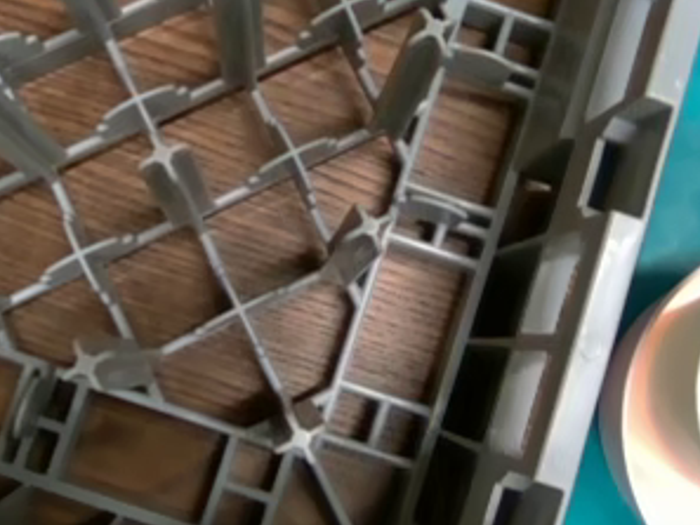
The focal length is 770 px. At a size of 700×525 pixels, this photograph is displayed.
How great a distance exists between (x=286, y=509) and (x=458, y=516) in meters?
0.07

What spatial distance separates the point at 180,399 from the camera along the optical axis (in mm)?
261

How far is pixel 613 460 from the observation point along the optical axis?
0.25 m

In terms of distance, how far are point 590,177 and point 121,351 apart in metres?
0.13

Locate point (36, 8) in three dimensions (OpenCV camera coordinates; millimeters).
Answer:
(-113, -92, 275)

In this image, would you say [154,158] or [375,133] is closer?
[154,158]

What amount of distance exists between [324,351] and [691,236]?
142 mm

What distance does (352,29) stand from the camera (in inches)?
10.11

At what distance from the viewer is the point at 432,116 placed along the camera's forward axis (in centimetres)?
28.3

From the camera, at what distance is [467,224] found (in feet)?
0.86

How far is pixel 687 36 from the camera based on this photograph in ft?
0.62

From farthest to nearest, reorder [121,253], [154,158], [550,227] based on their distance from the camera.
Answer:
1. [121,253]
2. [550,227]
3. [154,158]

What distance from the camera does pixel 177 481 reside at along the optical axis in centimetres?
25.9

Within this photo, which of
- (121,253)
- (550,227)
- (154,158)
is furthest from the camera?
(121,253)

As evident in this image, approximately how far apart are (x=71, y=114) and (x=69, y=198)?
0.03 m

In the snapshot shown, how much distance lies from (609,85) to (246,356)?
143 mm

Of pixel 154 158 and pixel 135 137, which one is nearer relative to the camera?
pixel 154 158

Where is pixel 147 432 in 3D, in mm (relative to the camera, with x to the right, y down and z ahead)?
(-70, 59, 260)

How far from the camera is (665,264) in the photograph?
285 millimetres

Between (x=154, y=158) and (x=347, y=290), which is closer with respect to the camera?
(x=154, y=158)

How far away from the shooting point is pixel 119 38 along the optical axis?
27.3 cm

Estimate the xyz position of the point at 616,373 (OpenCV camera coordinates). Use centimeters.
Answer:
(8.5, 3.5, 24.6)

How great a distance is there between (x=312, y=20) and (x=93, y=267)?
11.9 centimetres
